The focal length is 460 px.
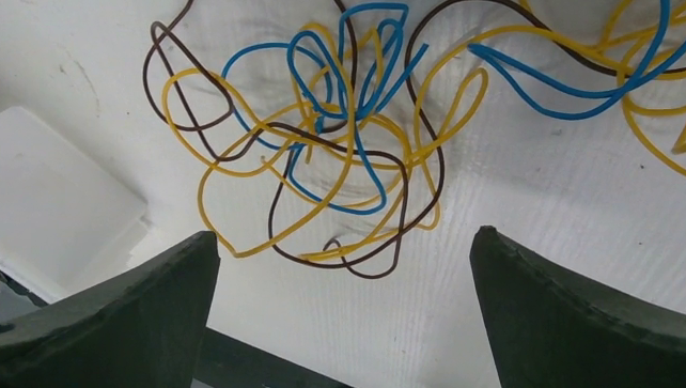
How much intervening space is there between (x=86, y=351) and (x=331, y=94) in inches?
5.37

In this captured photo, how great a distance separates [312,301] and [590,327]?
9.28 inches

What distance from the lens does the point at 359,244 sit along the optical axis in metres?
0.24

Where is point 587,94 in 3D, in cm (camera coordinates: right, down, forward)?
(8.0, -3.3, 14.9)

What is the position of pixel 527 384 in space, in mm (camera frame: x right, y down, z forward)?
(42, 43, 105)

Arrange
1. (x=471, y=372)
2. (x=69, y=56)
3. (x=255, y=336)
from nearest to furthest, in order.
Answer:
1. (x=69, y=56)
2. (x=471, y=372)
3. (x=255, y=336)

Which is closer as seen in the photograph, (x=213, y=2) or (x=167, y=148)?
(x=213, y=2)

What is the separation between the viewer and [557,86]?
0.15m

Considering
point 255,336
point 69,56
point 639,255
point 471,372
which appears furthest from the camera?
point 255,336

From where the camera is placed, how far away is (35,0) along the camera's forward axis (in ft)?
0.73

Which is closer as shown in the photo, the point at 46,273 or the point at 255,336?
the point at 46,273

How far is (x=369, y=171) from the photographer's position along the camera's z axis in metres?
0.19

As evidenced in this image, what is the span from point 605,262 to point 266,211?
0.17 metres

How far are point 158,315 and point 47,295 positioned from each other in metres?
0.18

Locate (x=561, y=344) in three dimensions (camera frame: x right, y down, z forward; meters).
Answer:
(0.041, 0.029, 0.088)

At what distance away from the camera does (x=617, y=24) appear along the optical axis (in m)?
0.13

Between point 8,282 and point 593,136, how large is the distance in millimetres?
635

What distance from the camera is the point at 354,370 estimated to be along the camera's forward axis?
339 mm

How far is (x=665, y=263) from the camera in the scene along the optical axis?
17.9 cm

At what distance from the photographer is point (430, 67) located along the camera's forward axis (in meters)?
0.17

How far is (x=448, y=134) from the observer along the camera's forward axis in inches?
6.91

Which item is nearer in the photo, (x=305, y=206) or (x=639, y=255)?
(x=639, y=255)

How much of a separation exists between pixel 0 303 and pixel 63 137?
0.45 m
